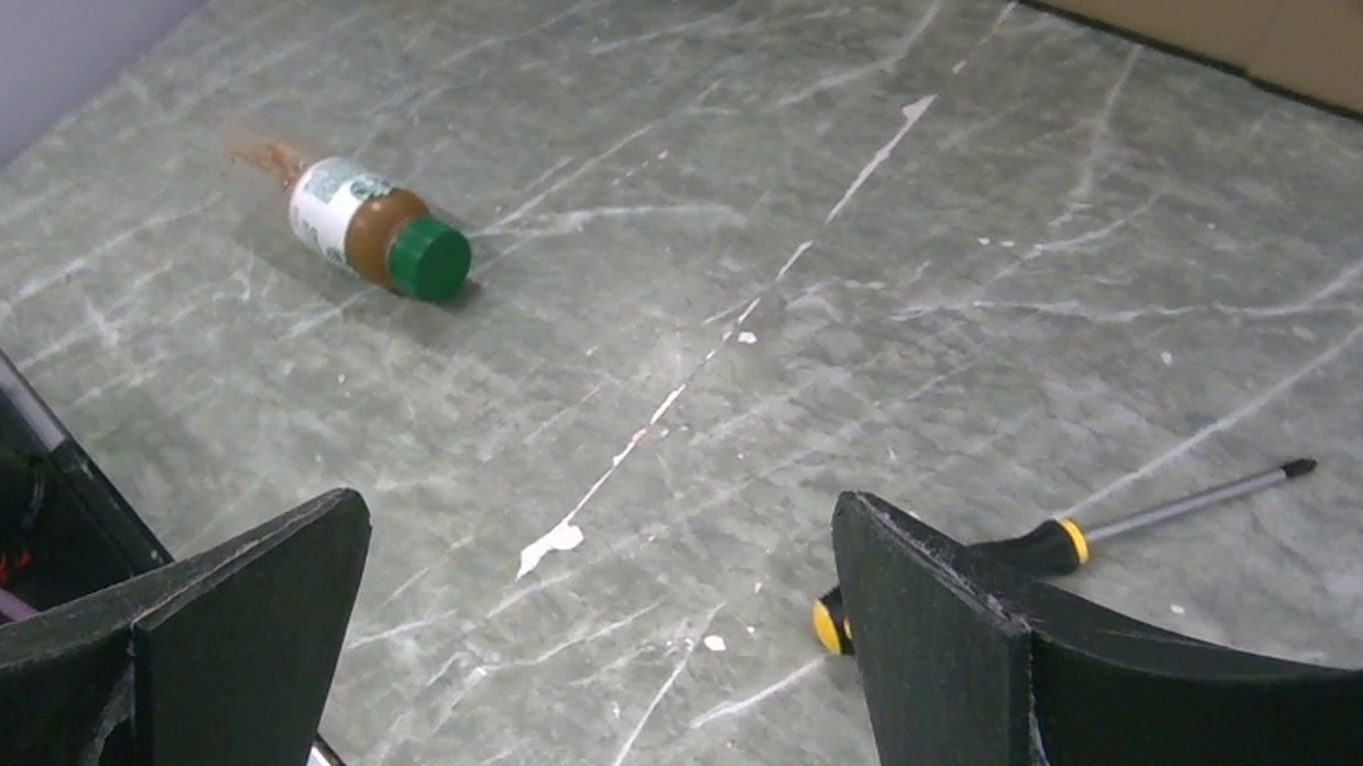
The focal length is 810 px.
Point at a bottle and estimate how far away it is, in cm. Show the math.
Location: (361, 219)
Opposite edges: (321, 253), (364, 170)
Span in the image = sqrt((364 - 321)**2 + (253 - 170)**2) = 93 px
Real span ~ 4.7 cm
Depth = focal length * real span / span in the image = 810 * 4.7 / 93 = 40.9 cm
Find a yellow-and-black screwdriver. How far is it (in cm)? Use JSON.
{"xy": [1048, 552], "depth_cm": 29.8}
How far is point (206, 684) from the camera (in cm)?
9.4
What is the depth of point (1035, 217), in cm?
38.4
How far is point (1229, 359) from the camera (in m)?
0.335
